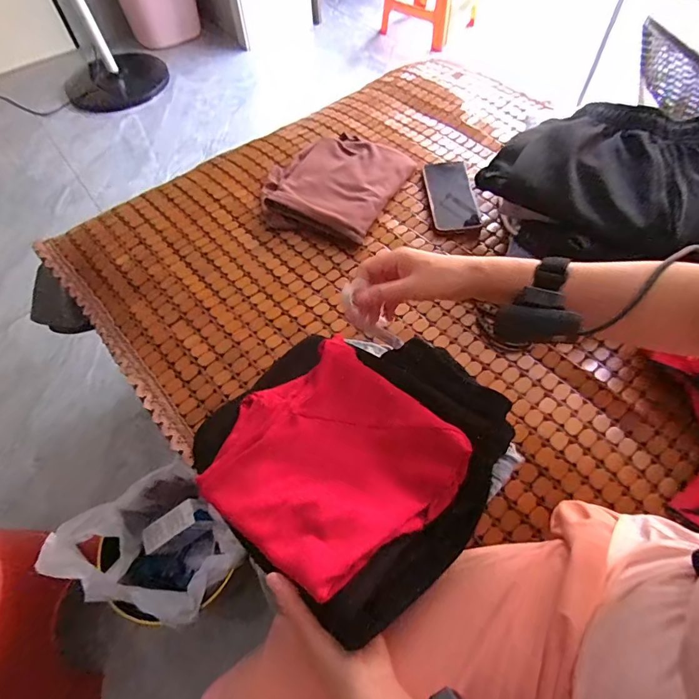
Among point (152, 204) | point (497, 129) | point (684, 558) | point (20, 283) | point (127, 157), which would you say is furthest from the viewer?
point (127, 157)

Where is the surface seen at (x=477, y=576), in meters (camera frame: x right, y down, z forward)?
(0.119, 0.211, 0.398)

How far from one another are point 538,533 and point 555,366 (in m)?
0.210

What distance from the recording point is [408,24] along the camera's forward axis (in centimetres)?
182.2

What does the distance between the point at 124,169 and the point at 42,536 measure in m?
1.235

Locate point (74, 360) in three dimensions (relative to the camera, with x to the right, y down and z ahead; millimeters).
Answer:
(-686, 27, 1063)

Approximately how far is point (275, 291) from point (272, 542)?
37.6 cm

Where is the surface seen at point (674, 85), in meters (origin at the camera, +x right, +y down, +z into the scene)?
(0.599, -0.488, 0.788)

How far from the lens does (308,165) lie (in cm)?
74.7

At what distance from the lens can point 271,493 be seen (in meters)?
0.391

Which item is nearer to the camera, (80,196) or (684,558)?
(684,558)

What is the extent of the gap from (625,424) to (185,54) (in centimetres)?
209.2

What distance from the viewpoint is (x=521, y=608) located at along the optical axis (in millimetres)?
369

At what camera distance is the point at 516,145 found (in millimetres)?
636

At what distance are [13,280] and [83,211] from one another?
0.968 feet

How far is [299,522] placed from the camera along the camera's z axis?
1.213 ft

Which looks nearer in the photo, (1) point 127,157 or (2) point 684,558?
(2) point 684,558

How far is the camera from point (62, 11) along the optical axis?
5.712 ft

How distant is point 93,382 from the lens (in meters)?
1.027

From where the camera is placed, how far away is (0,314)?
1.160 m

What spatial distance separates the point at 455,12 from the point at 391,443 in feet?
7.001

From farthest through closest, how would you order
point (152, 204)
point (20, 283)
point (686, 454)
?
1. point (20, 283)
2. point (152, 204)
3. point (686, 454)

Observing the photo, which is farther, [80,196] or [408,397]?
[80,196]
